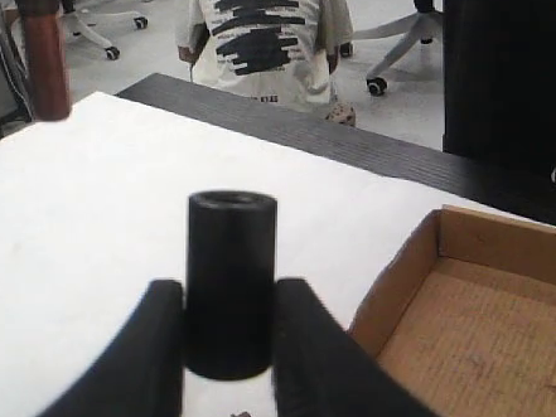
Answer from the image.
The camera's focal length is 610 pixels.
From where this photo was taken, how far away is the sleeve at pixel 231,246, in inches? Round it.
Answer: 4
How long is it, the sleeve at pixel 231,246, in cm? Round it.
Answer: 3
